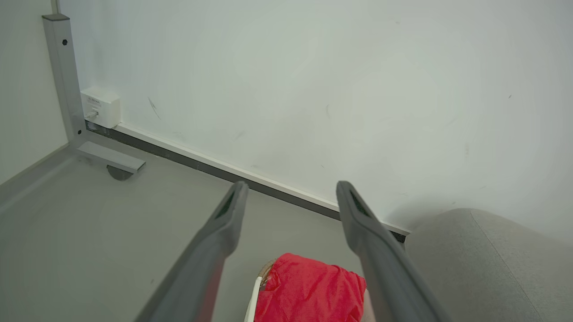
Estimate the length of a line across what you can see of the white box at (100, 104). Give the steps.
True span ≈ 10.8 cm
Endpoints: (99, 88), (103, 126)
Span in pixels = √((103 - 99)² + (126 - 88)²) = 38 px
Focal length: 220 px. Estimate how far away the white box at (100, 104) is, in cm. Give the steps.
Distance from the camera = focal length × true span / span in pixels = 220 × 10.8 / 38 = 62.5 cm
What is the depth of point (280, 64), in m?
0.539
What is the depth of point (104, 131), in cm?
68.3
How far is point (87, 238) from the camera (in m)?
0.479
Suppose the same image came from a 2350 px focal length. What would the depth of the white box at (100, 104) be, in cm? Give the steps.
Distance from the camera = focal length × true span / span in pixels = 2350 × 10.8 / 38 = 667.9 cm
